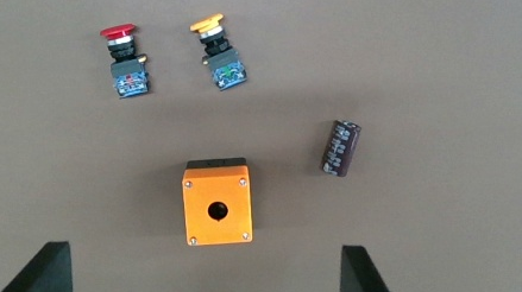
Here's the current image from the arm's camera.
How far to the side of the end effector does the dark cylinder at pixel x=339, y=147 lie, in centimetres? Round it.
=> 13 centimetres to the right.
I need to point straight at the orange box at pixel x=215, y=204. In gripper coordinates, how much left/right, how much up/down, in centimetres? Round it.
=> 1 centimetre to the left, 11 centimetres down.
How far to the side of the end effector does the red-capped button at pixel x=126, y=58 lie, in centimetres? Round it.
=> 11 centimetres to the left.
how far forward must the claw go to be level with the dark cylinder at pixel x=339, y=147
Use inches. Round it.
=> 14 inches.
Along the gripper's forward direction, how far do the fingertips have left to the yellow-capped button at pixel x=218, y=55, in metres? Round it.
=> 0.35 metres.
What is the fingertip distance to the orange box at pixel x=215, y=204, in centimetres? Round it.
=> 36 centimetres.
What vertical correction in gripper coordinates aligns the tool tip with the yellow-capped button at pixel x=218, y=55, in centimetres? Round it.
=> 6 centimetres up.
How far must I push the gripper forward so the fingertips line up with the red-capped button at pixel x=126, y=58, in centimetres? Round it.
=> 35 centimetres.
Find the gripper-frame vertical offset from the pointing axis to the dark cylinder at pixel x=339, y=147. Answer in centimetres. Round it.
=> 5 centimetres down.
